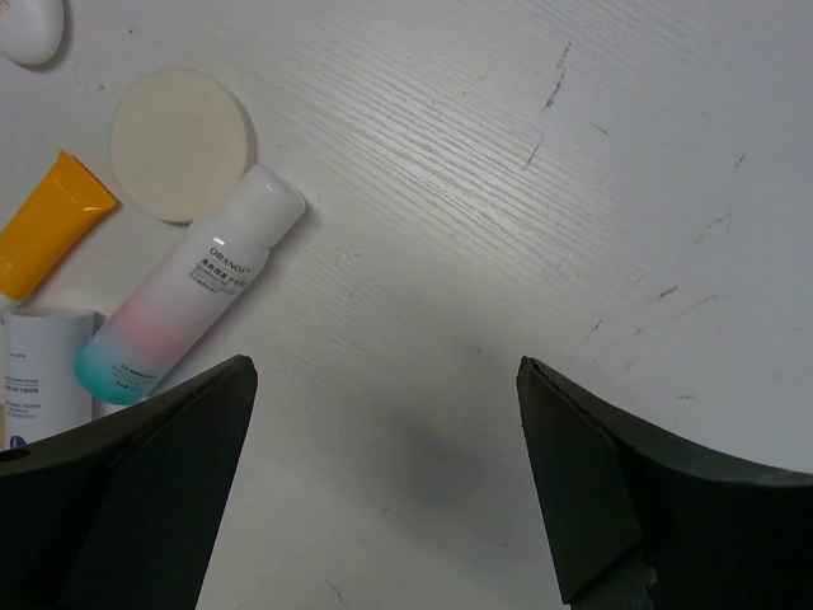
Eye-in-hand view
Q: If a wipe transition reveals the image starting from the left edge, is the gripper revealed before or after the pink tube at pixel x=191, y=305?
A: after
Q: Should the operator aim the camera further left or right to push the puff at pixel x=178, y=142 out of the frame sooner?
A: right
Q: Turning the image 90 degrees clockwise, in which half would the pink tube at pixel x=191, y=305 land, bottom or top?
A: top
